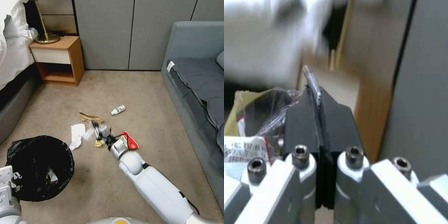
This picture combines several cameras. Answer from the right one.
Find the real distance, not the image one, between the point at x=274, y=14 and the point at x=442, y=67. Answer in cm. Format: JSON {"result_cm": 80.4}
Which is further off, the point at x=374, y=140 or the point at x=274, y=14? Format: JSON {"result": "point at x=374, y=140"}
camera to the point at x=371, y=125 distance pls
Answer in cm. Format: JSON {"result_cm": 107.8}
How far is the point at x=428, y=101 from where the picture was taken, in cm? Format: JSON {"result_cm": 113.1}
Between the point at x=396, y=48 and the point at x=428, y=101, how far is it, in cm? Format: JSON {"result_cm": 26.1}
